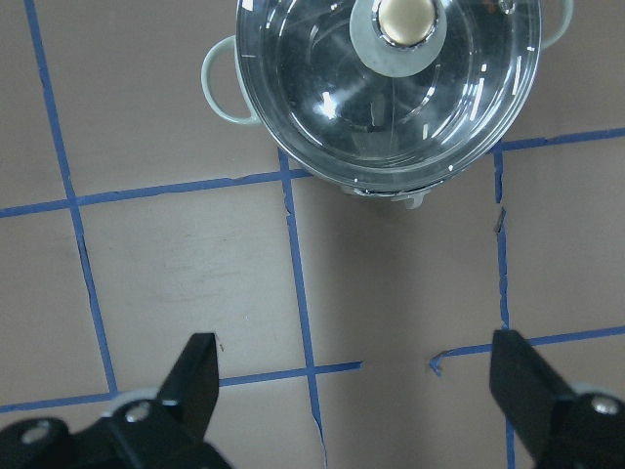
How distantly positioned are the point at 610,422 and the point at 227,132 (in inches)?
18.32

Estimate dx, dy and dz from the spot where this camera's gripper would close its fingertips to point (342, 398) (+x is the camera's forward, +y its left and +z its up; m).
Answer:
(0.406, -0.016, -0.166)

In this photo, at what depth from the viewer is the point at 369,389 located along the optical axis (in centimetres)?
56.5

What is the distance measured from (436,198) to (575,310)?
224 millimetres

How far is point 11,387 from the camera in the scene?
548 mm

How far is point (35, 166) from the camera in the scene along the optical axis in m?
0.501

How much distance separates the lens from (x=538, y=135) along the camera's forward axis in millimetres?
514

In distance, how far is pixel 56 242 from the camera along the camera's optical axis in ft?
1.698

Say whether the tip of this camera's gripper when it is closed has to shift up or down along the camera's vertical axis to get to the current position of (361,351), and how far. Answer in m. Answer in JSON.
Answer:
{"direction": "down", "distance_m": 0.105}

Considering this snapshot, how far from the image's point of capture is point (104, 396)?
21.84 inches

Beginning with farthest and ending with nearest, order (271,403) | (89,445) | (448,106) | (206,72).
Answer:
(271,403) → (448,106) → (206,72) → (89,445)

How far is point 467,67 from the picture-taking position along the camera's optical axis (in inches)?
16.50

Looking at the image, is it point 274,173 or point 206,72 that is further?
point 274,173

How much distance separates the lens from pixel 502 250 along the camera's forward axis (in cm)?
53.8

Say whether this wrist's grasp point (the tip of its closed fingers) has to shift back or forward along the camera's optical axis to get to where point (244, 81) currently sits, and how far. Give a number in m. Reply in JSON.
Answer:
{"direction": "forward", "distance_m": 0.202}

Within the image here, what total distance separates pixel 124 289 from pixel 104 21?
0.293 metres

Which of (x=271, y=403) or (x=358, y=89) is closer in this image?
(x=358, y=89)

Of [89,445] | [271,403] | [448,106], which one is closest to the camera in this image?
[89,445]

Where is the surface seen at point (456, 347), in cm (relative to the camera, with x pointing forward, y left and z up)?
(55.8, -16.6, -14.0)

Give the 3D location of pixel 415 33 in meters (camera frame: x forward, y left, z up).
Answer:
(0.302, -0.063, 0.132)

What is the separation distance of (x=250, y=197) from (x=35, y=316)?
28.9 centimetres

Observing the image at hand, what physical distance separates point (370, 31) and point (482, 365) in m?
0.425

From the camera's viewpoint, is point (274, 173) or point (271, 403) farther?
point (271, 403)

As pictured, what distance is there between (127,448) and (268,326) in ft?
1.525

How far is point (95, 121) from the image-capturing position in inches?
19.48

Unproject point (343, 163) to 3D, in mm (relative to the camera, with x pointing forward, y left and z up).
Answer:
(381, -19, 58)

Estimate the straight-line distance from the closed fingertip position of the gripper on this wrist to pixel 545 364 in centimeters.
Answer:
6.2
